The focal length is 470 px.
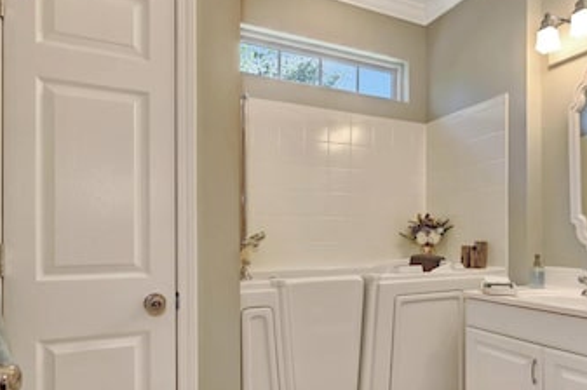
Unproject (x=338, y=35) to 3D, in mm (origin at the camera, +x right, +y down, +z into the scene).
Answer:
(329, -1024, 3170)

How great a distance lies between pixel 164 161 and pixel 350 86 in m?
1.89

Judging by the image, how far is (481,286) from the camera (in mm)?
2269

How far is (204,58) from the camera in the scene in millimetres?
1774

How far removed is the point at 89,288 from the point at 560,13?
254 centimetres

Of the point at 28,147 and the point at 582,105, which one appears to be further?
the point at 582,105

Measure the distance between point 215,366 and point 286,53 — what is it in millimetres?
2114

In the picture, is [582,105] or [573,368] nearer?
[573,368]

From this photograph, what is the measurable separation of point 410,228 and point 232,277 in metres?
1.77

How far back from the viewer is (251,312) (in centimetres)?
192

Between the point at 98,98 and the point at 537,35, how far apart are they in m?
2.13

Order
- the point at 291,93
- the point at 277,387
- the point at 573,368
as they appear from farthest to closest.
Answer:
the point at 291,93 > the point at 277,387 > the point at 573,368

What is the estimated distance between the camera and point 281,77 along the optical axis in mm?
3098

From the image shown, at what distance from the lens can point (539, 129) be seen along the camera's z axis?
2.43m

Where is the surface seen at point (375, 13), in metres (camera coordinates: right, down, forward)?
(0.59, -1.22, 3.26)

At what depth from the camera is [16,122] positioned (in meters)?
1.57

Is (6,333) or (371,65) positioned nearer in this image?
(6,333)

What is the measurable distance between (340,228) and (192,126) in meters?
1.55

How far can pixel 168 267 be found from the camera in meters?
1.65

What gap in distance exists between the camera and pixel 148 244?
64.6 inches

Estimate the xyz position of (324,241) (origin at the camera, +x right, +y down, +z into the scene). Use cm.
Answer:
(22, 31, 300)

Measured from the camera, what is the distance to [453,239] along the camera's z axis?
294 cm

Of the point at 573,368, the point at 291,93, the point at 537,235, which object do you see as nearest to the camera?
the point at 573,368
